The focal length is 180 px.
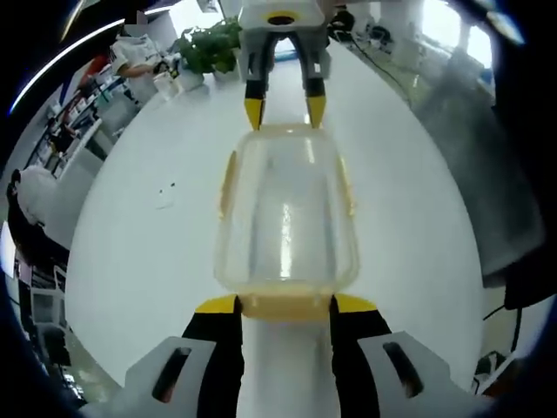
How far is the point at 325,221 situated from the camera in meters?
0.205

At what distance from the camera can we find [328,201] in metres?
0.215

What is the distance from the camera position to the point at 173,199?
31.5cm

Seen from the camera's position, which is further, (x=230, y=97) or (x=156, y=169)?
(x=230, y=97)

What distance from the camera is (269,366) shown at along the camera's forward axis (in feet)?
0.560

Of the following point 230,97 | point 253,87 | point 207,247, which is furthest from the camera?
point 230,97

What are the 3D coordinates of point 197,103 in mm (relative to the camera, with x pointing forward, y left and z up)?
(517, 300, 369)

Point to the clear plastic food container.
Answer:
(285, 218)

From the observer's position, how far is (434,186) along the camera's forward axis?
25.4 centimetres

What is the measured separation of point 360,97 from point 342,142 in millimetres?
216

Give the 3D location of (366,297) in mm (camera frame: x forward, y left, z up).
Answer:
(199, -106, -113)

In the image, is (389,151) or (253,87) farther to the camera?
(389,151)

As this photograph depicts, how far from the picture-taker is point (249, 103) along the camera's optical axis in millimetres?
184

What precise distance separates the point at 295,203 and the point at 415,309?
224mm

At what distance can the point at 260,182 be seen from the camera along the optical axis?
0.769 ft

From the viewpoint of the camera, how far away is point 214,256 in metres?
0.252

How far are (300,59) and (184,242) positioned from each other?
0.307 m

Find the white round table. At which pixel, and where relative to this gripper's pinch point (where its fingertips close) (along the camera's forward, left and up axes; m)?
(139, 261), offset (0.137, 0.273, -0.051)

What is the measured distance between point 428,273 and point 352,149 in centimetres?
25.2
